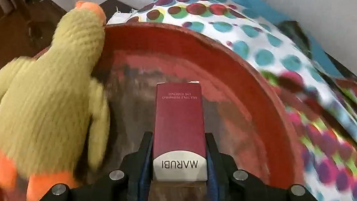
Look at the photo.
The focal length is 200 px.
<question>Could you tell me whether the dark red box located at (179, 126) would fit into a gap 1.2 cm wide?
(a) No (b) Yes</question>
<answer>a</answer>
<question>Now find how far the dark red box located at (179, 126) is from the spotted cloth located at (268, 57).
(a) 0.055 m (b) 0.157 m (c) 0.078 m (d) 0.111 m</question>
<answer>b</answer>
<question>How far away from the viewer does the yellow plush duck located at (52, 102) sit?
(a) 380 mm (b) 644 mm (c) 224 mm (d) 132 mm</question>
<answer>d</answer>
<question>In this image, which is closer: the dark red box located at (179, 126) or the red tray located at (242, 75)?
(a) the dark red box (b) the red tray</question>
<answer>a</answer>
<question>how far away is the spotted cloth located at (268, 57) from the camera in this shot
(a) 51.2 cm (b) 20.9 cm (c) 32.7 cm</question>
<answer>b</answer>
